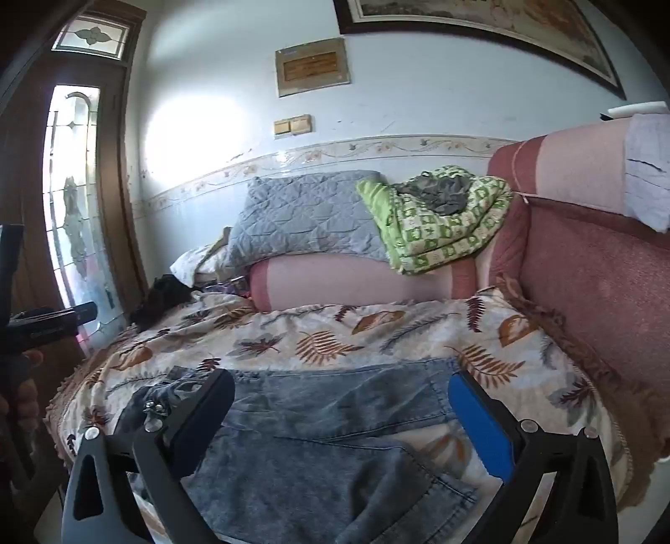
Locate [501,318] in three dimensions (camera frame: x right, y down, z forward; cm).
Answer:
(44.2, 6.6, 60.0)

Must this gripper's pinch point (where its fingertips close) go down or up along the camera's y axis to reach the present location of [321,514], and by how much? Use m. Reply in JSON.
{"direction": "down", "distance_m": 0.231}

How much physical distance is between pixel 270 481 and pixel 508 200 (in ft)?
3.038

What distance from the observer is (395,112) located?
862 mm

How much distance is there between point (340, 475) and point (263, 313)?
66.0 cm

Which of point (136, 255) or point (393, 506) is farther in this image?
point (136, 255)

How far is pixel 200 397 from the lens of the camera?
84 millimetres

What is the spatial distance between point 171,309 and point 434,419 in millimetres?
1002

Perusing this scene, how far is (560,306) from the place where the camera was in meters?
0.494

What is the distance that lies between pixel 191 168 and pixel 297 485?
1396 millimetres

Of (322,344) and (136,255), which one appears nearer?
(322,344)

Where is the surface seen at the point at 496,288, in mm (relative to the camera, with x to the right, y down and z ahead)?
(499, -20, 712)

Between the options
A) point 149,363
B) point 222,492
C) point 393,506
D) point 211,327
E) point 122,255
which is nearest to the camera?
point 393,506

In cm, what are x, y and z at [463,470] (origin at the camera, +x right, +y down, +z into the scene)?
(16.5, 23.5, 25.3)

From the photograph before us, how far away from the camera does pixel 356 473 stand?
0.277 metres

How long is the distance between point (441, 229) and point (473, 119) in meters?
0.671

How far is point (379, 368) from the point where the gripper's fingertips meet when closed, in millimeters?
395

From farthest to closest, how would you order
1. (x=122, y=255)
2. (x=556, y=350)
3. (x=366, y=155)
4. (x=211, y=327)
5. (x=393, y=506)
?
1. (x=122, y=255)
2. (x=366, y=155)
3. (x=211, y=327)
4. (x=556, y=350)
5. (x=393, y=506)

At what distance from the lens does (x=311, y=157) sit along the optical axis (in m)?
0.978

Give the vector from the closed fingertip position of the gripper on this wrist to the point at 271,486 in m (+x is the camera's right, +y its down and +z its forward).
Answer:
(-0.092, 0.222, 0.136)

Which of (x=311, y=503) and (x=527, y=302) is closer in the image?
(x=311, y=503)

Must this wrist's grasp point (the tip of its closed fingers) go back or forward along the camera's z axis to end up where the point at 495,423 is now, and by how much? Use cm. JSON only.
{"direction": "back", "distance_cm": 6.2}

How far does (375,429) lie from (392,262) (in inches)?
20.19

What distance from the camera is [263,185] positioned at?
950 mm

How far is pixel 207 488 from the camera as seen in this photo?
0.251 meters

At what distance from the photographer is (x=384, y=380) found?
1.455ft

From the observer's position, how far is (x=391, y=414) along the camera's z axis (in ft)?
1.213
